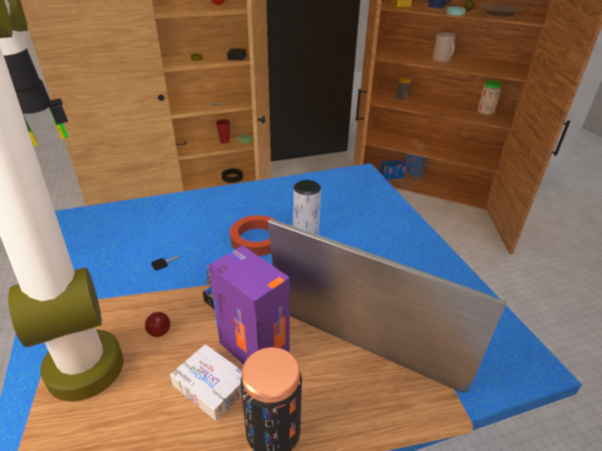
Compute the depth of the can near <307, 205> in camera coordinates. about 83.9 cm
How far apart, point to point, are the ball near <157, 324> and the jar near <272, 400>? about 28.4 cm
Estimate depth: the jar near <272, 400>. about 48.4 cm
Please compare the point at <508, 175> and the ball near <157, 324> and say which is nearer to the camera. the ball near <157, 324>
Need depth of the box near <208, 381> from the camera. about 61.5 cm
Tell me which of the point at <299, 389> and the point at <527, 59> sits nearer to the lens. the point at <299, 389>
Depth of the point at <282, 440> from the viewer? about 53.3 cm
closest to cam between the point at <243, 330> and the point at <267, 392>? the point at <267, 392>
